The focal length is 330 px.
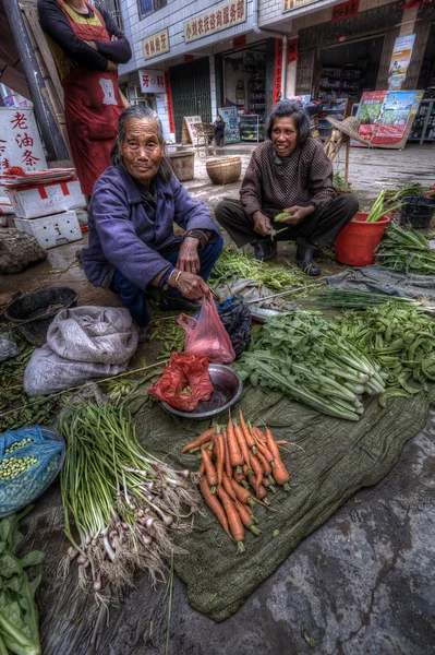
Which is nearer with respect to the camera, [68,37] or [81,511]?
[81,511]

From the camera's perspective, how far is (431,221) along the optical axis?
495 cm

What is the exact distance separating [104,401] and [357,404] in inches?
61.0

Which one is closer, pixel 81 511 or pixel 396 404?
pixel 81 511

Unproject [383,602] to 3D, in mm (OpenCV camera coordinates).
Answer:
(616, 1019, 1225)

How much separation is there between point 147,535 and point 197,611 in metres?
0.33

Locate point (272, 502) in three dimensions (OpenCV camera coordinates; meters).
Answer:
(0.26, 0.83, 1.56)

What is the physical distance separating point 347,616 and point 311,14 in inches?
644

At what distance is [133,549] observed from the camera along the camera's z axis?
1332 millimetres

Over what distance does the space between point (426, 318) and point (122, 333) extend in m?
2.25

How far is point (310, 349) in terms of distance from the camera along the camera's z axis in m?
2.16

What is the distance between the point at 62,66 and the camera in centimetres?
361

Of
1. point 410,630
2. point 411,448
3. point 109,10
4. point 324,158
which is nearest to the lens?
point 410,630

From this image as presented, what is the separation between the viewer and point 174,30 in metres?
15.3

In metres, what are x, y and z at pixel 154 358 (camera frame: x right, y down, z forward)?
(-0.50, 0.25, 2.63)

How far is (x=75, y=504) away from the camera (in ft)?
4.85

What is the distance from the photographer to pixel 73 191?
506cm

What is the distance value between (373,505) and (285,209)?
306cm

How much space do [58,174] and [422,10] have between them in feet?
39.4

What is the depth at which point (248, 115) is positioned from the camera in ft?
48.4

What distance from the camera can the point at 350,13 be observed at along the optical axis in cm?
1049

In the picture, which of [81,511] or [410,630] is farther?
[81,511]

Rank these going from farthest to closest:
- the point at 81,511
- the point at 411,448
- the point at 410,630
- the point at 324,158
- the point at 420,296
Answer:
the point at 324,158
the point at 420,296
the point at 411,448
the point at 81,511
the point at 410,630
